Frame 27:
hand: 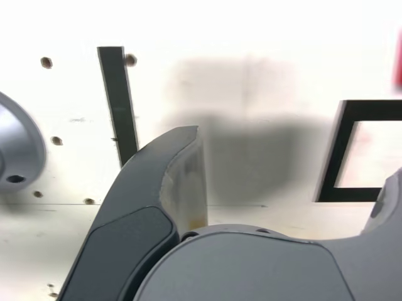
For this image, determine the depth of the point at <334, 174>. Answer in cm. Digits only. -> 23.2
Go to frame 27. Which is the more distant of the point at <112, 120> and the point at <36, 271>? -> point at <36, 271>
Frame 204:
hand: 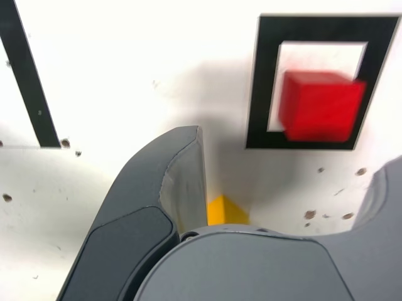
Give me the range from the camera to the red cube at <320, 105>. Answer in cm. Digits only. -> 16.0
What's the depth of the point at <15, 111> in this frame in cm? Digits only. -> 21.0
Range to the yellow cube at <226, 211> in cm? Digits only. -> 23.5
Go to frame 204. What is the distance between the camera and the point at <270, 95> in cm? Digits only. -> 19.7
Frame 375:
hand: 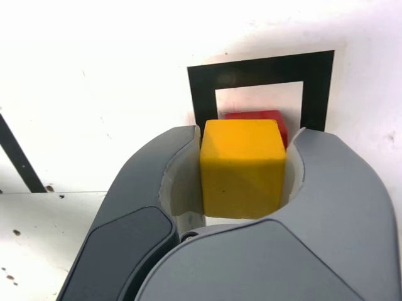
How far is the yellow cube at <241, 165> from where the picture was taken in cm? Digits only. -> 11.1
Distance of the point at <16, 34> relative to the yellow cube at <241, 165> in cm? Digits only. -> 18.9
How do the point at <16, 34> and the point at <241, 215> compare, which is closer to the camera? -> point at <241, 215>
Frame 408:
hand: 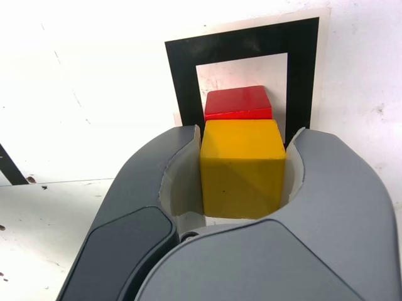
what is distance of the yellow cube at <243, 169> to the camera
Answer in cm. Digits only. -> 11.1
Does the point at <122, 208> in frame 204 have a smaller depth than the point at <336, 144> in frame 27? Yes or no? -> yes
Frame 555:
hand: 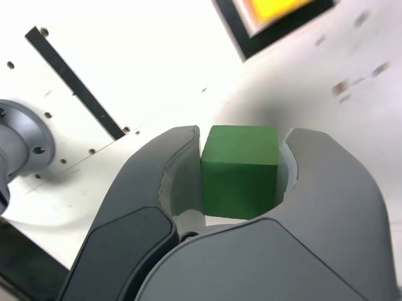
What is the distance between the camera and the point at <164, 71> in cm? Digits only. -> 27.2
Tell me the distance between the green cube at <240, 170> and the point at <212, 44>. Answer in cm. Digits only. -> 18.7
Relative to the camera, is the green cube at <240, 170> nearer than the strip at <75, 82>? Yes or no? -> yes
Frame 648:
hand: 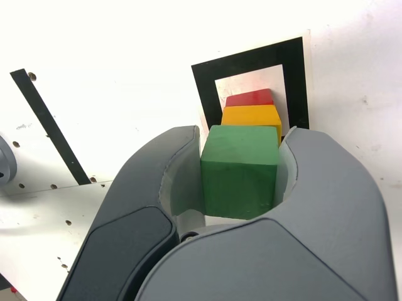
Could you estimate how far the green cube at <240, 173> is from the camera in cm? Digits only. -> 11.2
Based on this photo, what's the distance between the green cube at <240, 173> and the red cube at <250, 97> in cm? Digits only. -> 12.4
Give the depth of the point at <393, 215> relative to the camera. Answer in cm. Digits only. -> 27.3
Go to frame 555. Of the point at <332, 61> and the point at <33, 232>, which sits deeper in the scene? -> point at <33, 232>
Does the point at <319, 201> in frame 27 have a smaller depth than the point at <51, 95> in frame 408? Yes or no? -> no
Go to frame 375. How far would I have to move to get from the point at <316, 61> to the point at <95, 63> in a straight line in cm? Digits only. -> 15.6
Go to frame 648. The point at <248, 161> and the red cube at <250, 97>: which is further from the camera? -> red cube at <250, 97>
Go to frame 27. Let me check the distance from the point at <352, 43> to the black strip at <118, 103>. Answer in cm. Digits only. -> 18.4
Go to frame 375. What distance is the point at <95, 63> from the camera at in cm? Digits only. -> 18.0
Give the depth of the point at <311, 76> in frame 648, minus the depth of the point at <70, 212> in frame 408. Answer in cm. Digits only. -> -4.9
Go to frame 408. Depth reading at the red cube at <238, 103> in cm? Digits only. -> 15.0
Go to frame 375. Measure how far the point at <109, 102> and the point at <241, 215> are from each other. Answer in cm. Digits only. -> 13.8
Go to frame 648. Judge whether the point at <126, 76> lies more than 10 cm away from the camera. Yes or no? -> yes
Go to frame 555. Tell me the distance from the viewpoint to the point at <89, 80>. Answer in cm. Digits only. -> 28.6
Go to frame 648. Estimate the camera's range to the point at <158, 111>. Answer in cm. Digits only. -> 25.4
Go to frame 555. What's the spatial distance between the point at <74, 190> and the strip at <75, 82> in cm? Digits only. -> 17.3
